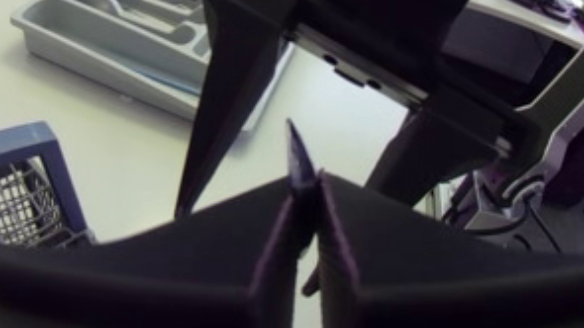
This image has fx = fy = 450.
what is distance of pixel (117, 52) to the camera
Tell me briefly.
The depth is 0.574 m.
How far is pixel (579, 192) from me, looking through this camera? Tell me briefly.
I'd estimate 1.661 m.
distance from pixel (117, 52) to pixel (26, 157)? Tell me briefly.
Approximately 0.420 m.
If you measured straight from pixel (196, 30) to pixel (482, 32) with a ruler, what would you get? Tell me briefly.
Looks like 1.937 m.
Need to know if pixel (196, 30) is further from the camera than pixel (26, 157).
yes
